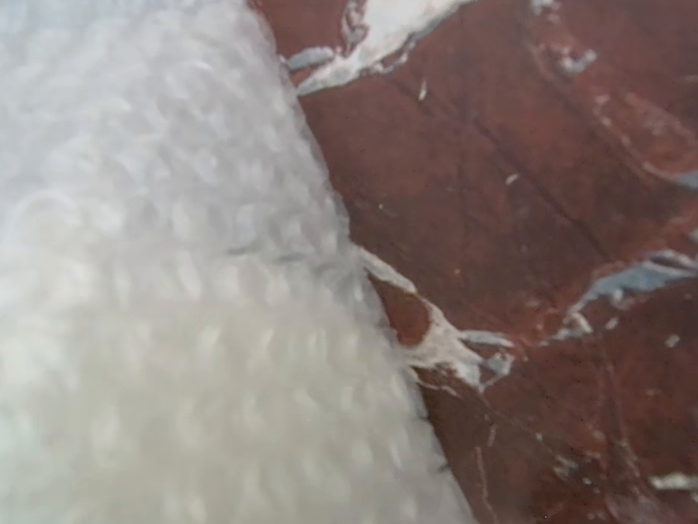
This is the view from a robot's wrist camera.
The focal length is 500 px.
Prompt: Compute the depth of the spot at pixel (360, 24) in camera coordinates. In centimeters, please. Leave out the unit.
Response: 10.4

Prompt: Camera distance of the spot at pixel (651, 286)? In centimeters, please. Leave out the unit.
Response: 9.1

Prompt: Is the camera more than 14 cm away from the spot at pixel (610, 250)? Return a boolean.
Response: False

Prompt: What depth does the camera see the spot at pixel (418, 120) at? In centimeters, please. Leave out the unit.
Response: 10.3

